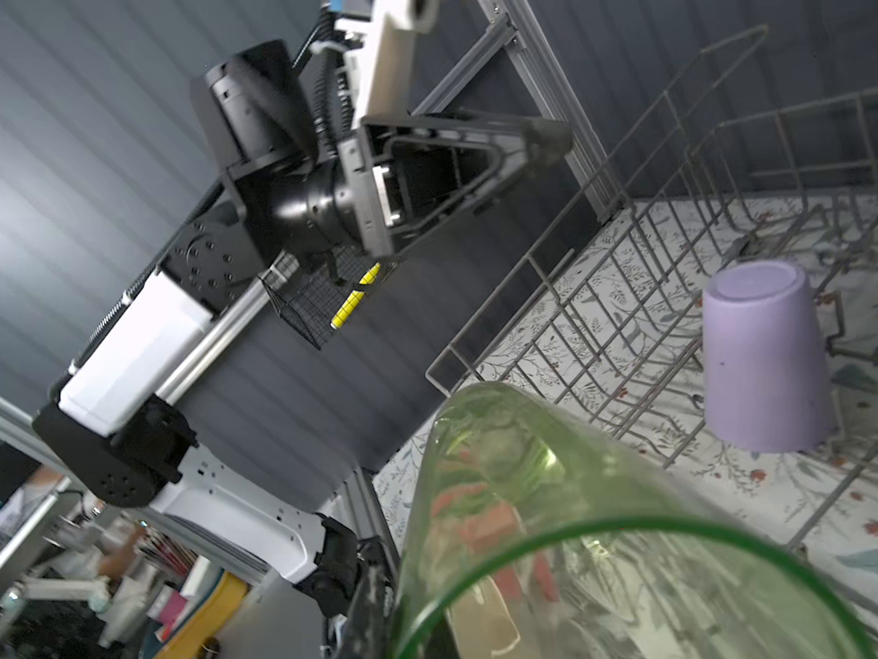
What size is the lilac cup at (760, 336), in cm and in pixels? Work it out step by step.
Real size ~ 13.9 cm
Edge pixels: (752, 262), (774, 451)
Apparent size = sqrt((774 - 752)**2 + (451 - 262)**2) = 190 px
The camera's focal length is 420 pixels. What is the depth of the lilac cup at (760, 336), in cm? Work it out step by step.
Distance = focal length * real size / apparent size = 420 * 13.9 / 190 = 30.7 cm
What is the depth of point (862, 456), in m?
0.335
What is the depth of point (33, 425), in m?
0.374
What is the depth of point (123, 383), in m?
0.359
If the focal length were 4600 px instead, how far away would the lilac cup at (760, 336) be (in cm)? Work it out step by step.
Distance = focal length * real size / apparent size = 4600 * 13.9 / 190 = 336.5 cm
